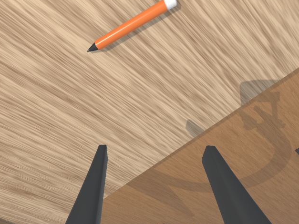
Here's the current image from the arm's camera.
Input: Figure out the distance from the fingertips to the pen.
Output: 12.3cm
